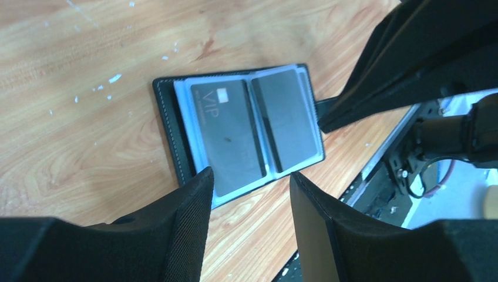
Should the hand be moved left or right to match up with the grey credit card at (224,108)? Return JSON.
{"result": "left"}
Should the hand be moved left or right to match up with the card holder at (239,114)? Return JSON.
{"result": "left"}
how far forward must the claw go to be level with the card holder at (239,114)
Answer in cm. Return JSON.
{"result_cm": 6.9}
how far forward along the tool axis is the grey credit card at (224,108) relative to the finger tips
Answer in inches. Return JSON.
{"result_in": 2.6}
